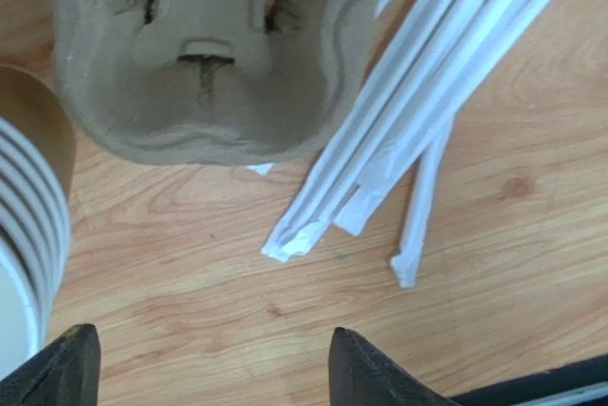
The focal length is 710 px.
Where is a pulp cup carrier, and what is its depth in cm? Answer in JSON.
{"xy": [214, 7], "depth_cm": 26.5}
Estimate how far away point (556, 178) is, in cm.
32.9
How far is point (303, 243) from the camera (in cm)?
34.1
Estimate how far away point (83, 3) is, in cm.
22.4
